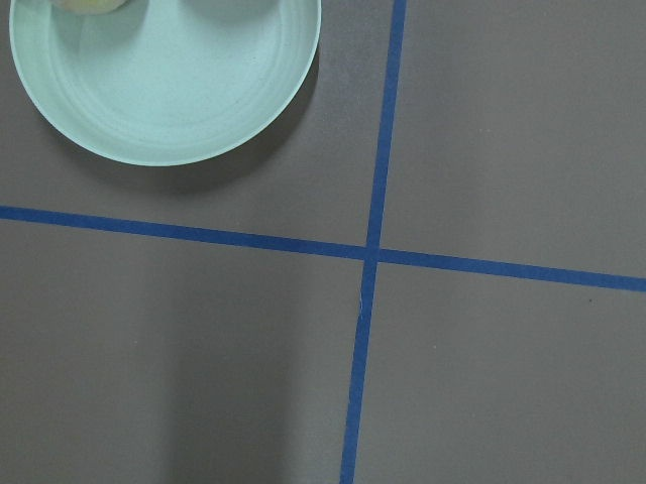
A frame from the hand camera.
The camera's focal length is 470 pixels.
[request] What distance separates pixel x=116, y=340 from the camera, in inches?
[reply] 13.8 inches
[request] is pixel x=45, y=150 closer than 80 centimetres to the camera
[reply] yes
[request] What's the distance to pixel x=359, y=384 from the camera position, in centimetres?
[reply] 34.7 centimetres
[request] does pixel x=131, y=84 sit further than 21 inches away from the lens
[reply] no
